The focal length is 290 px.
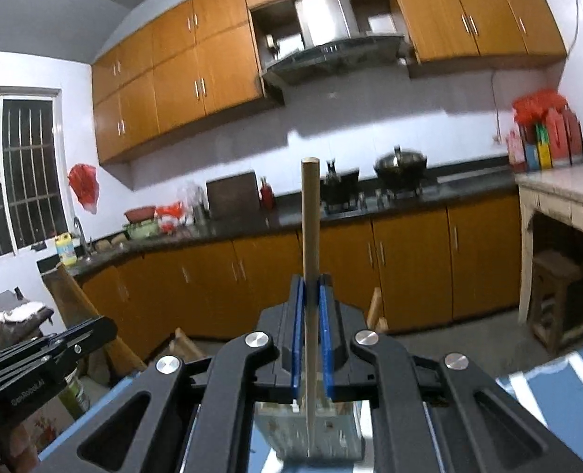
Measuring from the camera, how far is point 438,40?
116.6 centimetres

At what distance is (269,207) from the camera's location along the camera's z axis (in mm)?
2027

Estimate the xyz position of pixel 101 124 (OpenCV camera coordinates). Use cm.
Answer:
(-166.5, -91.5, 196.3)

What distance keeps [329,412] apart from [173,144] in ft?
7.880

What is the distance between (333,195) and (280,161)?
585 millimetres

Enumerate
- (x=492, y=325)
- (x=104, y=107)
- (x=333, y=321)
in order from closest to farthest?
(x=333, y=321) → (x=492, y=325) → (x=104, y=107)

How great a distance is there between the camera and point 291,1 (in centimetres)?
136.2

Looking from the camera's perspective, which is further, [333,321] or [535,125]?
[535,125]

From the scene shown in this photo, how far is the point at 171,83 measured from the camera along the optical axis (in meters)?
1.677

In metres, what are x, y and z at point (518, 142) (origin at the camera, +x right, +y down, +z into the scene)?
(1.480, -0.584, 1.379)

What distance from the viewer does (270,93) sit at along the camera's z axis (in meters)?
1.632

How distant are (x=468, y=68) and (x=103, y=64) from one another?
291.4 centimetres

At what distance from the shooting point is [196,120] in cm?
173.2

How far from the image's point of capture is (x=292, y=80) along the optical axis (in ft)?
5.484

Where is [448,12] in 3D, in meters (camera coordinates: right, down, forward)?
(0.880, -1.262, 1.084)

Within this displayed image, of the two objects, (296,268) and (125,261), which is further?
(125,261)

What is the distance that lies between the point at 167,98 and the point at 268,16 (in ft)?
2.935

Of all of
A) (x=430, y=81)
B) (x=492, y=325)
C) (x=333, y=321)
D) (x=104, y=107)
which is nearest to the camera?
(x=333, y=321)

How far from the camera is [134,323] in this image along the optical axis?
5.481 ft

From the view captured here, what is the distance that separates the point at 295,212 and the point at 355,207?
0.404 meters

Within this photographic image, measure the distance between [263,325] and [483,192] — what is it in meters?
1.429

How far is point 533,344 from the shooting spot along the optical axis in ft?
3.207
